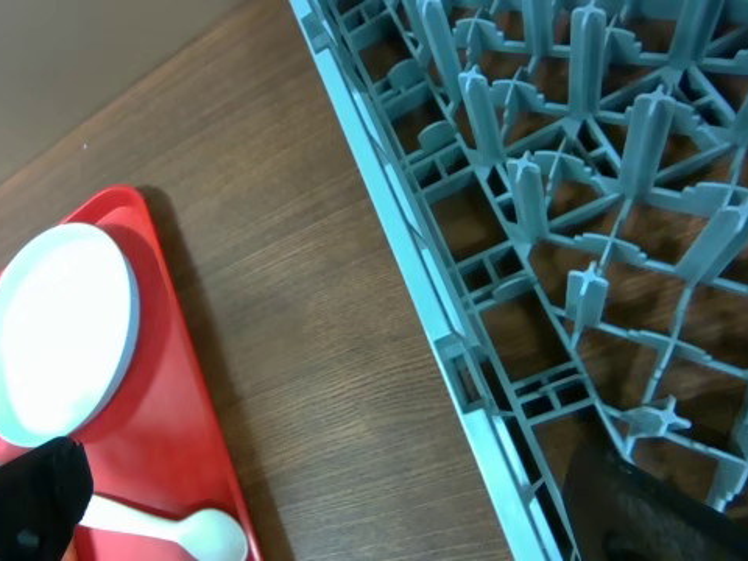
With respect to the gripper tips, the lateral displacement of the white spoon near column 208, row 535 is seven centimetres left.
